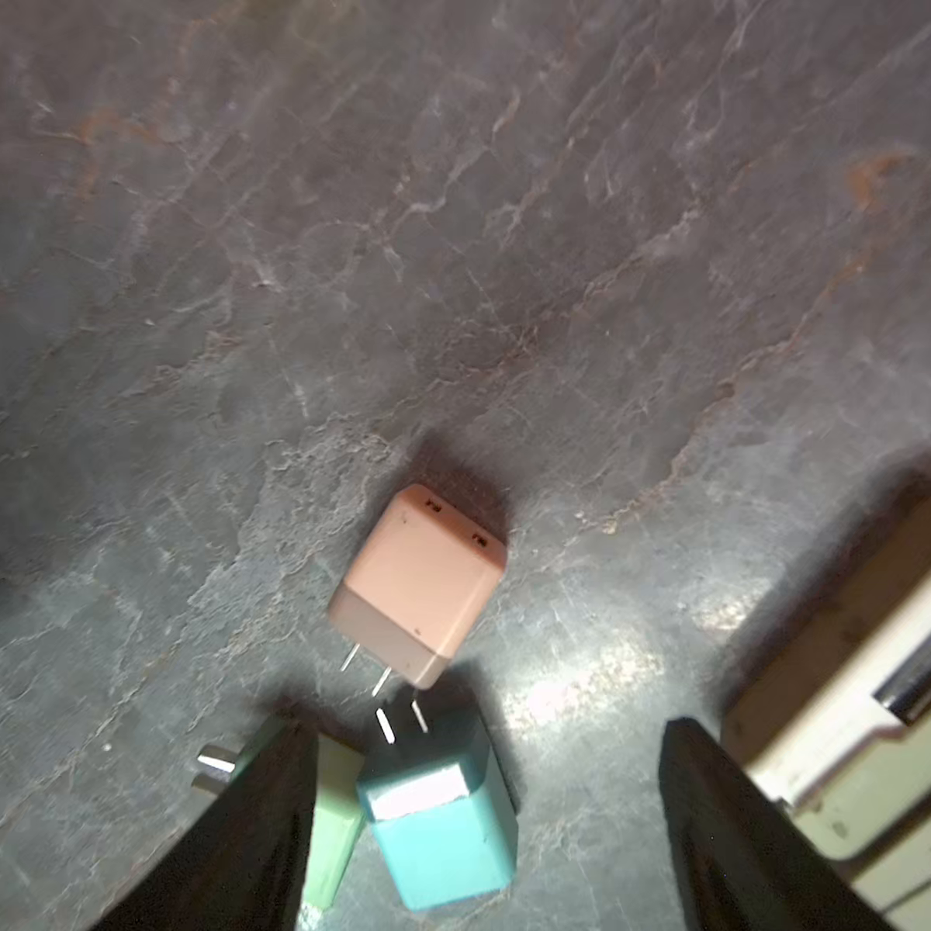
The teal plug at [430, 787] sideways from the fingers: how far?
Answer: Left 17 millimetres
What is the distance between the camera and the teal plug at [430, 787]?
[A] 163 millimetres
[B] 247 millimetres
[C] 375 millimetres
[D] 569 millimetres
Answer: A
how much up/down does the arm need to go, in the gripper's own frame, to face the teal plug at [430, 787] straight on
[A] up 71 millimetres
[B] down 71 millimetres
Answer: B
